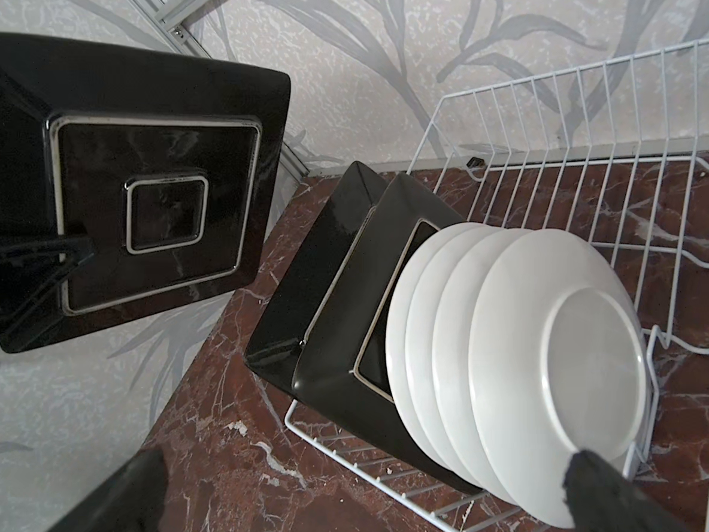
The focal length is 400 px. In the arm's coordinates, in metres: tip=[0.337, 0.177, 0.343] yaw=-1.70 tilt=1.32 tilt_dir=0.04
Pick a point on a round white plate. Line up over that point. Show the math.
Round white plate: at (556, 336)
Going straight down, the gripper lands: below the picture
Gap right in the picture ≈ 0.041 m
Gap up in the picture ≈ 0.118 m
Picture right, in the arm's axes = (cos(yaw), sin(yaw)) = (cos(-1.70), sin(-1.70)) = (-0.129, -0.992)
Picture up, in the arm's axes = (-sin(yaw), cos(yaw)) = (0.992, -0.129)
Move = gap right * picture right + gap up * picture up = 0.041 * (-0.129, -0.992) + 0.118 * (0.992, -0.129) = (0.112, -0.056) m
Target = tip + move = (0.337, 0.177) + (0.112, -0.056) = (0.449, 0.121) m
Distance to move = sqrt(0.112^2 + (-0.056)^2) = 0.125 m
Already lined up (within 0.02 m)? 0.125 >= 0.02, so no
